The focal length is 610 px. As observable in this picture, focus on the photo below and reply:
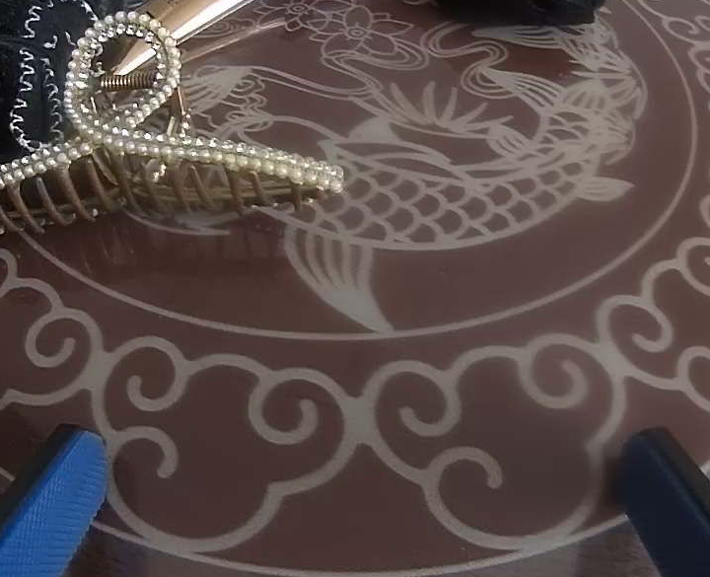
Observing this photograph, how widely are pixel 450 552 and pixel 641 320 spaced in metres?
0.070

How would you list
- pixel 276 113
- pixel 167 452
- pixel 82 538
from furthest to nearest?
pixel 276 113 → pixel 167 452 → pixel 82 538

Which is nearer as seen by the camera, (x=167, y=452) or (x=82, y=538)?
(x=82, y=538)

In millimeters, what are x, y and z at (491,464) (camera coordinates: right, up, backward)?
(27, -35, -115)

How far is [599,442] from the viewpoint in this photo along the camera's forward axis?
4.60 inches

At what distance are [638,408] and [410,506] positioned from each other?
0.054 meters

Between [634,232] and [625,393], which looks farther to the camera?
[634,232]

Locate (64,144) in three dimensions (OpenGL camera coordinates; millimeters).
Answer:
(-68, 33, -128)

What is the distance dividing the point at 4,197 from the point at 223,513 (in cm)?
9.2

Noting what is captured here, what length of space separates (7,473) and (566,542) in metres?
0.117

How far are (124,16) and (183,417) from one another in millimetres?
102

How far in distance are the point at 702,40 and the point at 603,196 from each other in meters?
0.113

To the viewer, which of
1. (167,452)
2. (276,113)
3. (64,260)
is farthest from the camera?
(276,113)

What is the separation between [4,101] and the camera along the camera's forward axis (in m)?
0.132

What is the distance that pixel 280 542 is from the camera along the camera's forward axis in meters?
0.107

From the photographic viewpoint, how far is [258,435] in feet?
0.391

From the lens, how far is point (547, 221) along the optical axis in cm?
14.9

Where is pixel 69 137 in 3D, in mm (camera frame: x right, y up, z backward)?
(-72, 37, -138)

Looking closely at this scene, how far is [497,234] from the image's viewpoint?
0.479 ft

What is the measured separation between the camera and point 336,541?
0.108 m

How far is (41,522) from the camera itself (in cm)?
8.2

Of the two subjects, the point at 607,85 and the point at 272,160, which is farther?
the point at 607,85

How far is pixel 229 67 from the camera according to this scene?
18.4cm
